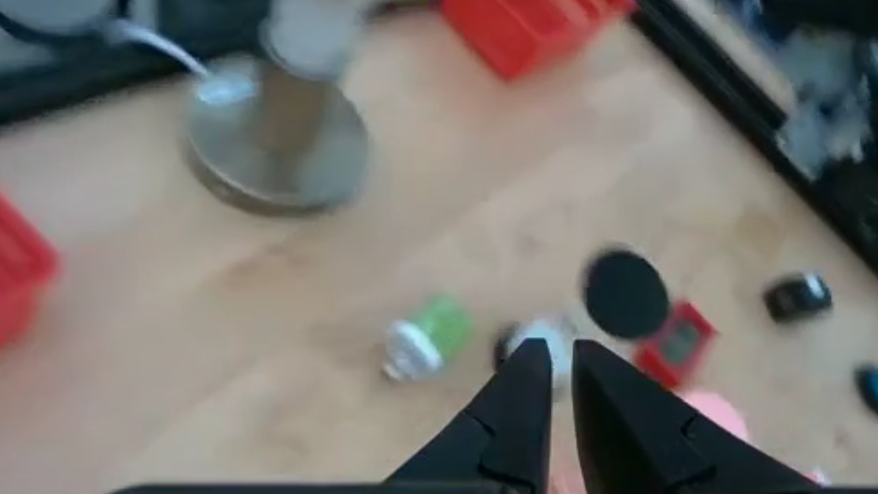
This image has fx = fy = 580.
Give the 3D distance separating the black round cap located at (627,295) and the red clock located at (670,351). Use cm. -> ~4.8cm
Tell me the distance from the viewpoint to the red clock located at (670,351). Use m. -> ~0.377m
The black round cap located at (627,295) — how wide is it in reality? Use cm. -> ~6.4cm
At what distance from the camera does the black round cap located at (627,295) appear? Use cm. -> ~40.2cm
